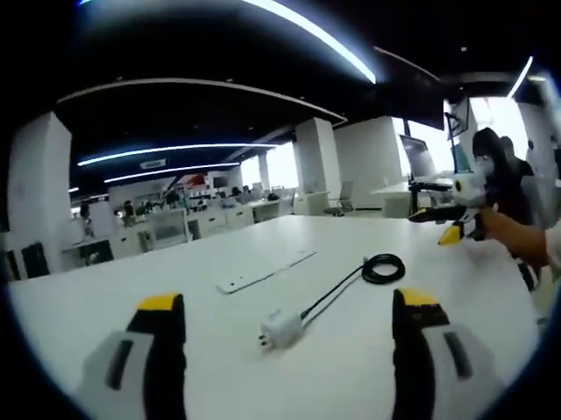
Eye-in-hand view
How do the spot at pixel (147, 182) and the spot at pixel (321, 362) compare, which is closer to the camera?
The spot at pixel (321, 362) is in front.
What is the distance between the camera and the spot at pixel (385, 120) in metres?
Estimated at 3.92 m.
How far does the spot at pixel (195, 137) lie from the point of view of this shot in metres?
Its depth is about 4.14 m.
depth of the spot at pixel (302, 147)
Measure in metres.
Looks like 4.55 m.
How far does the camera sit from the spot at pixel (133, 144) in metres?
Estimated at 3.12 m.
